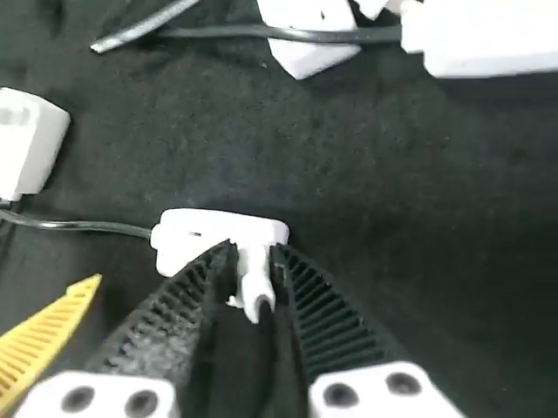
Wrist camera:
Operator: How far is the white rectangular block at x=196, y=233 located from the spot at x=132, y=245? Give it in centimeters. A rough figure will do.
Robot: 5 centimeters.
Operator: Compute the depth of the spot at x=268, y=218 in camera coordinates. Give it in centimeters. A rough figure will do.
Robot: 16 centimeters.
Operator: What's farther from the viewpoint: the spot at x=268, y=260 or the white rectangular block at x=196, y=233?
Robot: The white rectangular block at x=196, y=233.
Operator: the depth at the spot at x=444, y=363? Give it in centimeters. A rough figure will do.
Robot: 14 centimeters.
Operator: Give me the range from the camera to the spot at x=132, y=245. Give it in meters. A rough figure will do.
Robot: 0.19 meters.
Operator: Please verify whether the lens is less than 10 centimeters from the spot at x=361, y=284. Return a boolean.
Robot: False
